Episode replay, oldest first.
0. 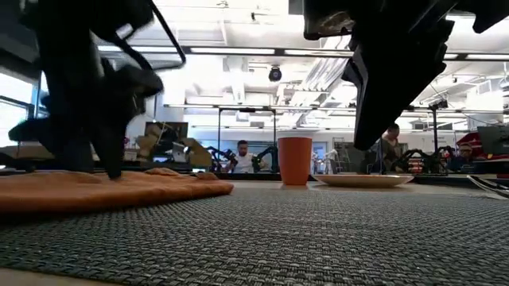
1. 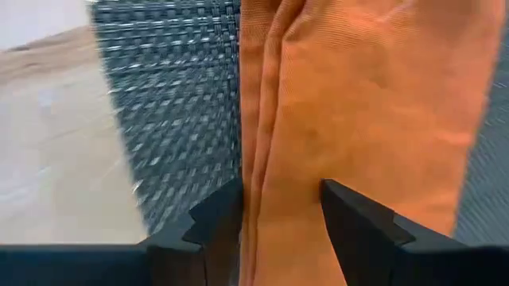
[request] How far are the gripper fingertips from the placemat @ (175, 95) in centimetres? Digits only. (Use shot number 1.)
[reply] 5.7
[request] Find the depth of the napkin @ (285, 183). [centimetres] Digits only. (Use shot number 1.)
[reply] 10.3
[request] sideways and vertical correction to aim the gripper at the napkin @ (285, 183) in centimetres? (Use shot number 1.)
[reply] right: 0.2 and up: 0.6
